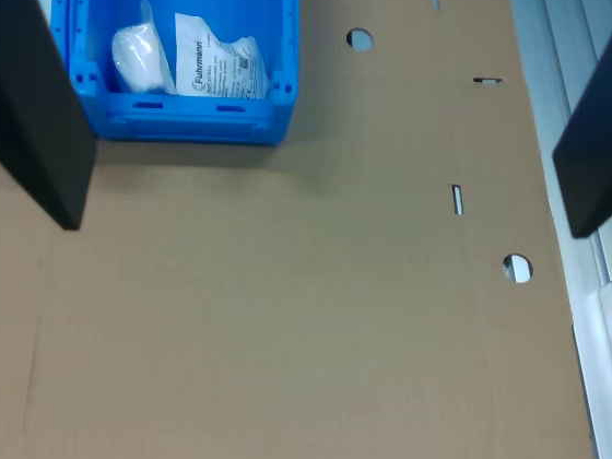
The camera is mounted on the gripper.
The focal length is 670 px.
Input: What's the z-distance of the spot at pixel (502, 171) from the camera? Answer in a sentence.
Output: I'd estimate 0.585 metres.
Input: Is the spot at pixel (269, 161) farther from the camera than the spot at pixel (131, 364)?
Output: Yes.
Input: What's the distance between the spot at pixel (269, 161) and the spot at pixel (163, 174)? Answer in a sentence.
Output: I'd say 0.087 metres.
Input: How far does the camera sit from the spot at pixel (163, 174)? Tell me briefly.
Output: Close to 0.539 metres.
